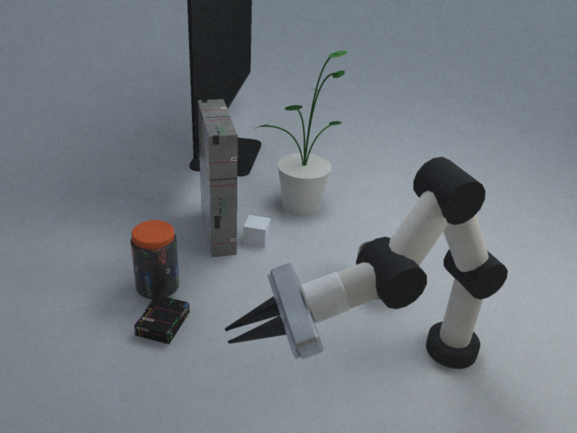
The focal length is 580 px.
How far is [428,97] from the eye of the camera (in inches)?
84.55

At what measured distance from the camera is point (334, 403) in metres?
0.952

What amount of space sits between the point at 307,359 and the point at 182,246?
0.420m

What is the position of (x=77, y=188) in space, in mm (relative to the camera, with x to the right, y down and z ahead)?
(-536, -71, 1472)

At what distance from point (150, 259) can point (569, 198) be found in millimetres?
1137

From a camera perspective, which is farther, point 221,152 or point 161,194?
point 161,194

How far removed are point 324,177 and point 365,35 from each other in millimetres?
1649

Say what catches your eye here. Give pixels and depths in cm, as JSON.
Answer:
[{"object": "monitor", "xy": [220, 64], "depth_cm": 143.5}, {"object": "jar", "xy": [155, 258], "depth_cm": 108.0}, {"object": "box", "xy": [161, 319], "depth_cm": 105.7}]

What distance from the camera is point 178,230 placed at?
4.402 feet

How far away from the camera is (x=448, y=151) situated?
5.813 ft

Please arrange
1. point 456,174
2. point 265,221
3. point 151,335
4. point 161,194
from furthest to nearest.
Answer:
1. point 161,194
2. point 265,221
3. point 151,335
4. point 456,174

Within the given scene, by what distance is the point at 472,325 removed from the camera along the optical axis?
100.2cm

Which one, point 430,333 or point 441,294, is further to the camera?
point 441,294

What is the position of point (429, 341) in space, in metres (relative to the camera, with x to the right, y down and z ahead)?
(0.255, 0.226, 1.046)

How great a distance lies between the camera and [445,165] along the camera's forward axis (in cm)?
82.6

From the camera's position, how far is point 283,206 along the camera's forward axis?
144.0 cm

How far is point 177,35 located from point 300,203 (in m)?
1.554

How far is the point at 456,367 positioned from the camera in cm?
102.4
